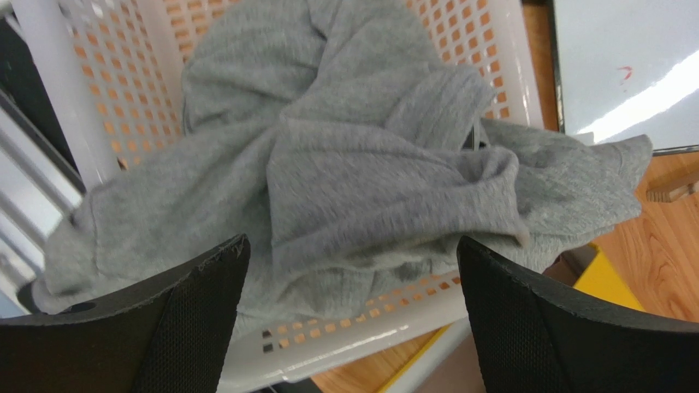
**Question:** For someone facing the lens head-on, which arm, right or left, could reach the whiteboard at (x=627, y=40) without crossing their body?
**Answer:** Left.

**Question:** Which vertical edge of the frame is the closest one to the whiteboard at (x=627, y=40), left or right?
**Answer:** Right.

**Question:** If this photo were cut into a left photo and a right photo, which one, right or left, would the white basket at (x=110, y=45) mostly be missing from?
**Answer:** Right.

